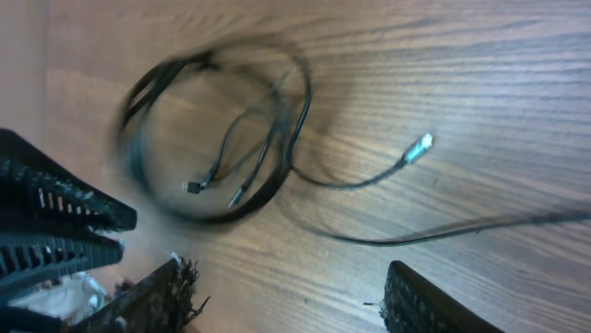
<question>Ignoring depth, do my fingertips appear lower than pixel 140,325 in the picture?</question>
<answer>nope</answer>
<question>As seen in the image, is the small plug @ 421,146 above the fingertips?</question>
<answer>yep</answer>
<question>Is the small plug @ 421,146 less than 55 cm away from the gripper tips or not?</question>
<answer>yep</answer>
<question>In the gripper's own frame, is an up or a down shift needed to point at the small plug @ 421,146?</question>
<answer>down</answer>
